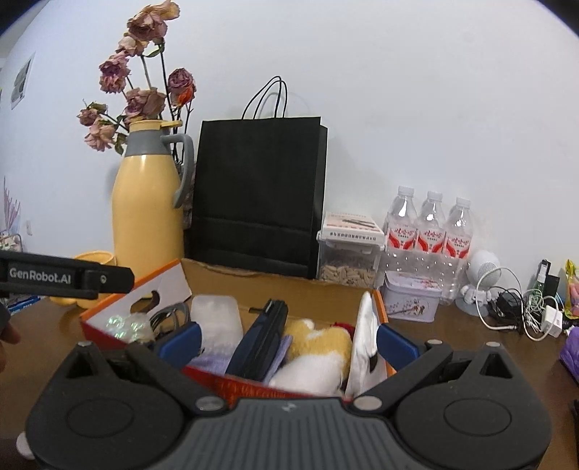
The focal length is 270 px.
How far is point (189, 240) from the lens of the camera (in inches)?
21.56

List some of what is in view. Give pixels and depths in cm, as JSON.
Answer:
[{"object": "tin", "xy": [413, 302], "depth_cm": 43.1}, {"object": "white cloth", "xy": [366, 340], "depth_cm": 21.9}, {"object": "plush toy", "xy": [318, 344], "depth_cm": 26.1}]

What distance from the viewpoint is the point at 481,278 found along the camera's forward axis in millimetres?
427

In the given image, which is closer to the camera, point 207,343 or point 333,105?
point 207,343

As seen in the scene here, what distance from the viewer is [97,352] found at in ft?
0.225

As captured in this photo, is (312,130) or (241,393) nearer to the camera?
(241,393)

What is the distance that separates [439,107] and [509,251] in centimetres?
36.2

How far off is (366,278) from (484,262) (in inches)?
10.41

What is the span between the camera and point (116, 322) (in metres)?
0.247

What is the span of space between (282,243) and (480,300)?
0.440 m

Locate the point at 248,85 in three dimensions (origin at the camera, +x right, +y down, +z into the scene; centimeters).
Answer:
(-9.7, -40.8, 52.6)

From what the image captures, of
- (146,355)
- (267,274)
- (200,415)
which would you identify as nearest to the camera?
(200,415)

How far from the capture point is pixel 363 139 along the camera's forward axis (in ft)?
1.658

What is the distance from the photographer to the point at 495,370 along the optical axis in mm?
67

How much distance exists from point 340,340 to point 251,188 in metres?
0.332

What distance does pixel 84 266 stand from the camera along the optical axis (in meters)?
0.110

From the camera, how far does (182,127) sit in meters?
0.584

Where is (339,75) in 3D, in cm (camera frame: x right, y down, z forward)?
(10.7, -39.9, 47.2)
